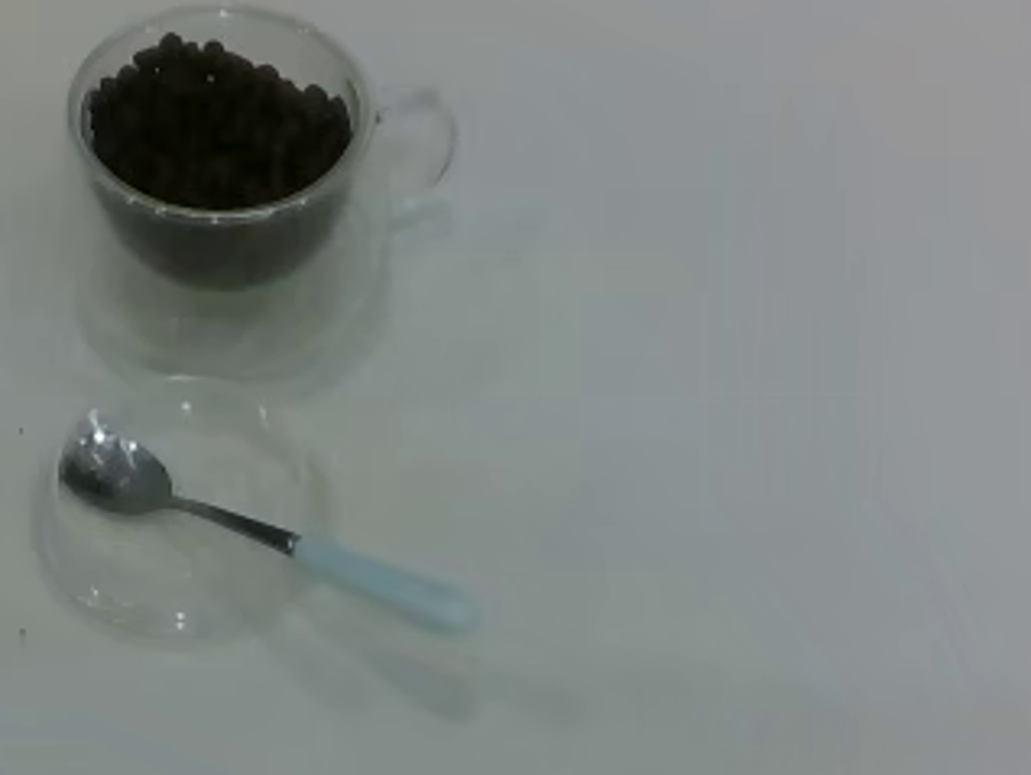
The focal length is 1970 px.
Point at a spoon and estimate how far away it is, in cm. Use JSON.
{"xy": [111, 475], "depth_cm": 58.1}
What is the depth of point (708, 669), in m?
0.546
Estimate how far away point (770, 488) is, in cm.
57.9
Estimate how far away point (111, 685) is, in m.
0.543
